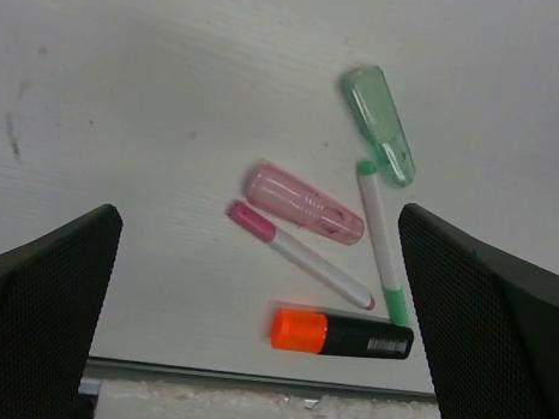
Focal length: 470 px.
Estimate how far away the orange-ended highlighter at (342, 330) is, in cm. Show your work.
Actual size: about 2.5 cm
Edge pixels: (339, 354), (344, 317)
Size in pixels = sqrt((344 - 339)^2 + (354 - 317)^2) = 37 px
Depth = focal length * actual size / size in pixels = 470 * 2.5 / 37 = 31.8 cm
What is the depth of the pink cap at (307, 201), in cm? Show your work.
Actual size: about 2.4 cm
Edge pixels: (297, 223), (314, 189)
Size in pixels = sqrt((314 - 297)^2 + (223 - 189)^2) = 38 px
Depth = focal length * actual size / size in pixels = 470 * 2.4 / 38 = 29.7 cm
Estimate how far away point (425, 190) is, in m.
0.327
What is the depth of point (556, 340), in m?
0.063
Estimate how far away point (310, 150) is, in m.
0.299
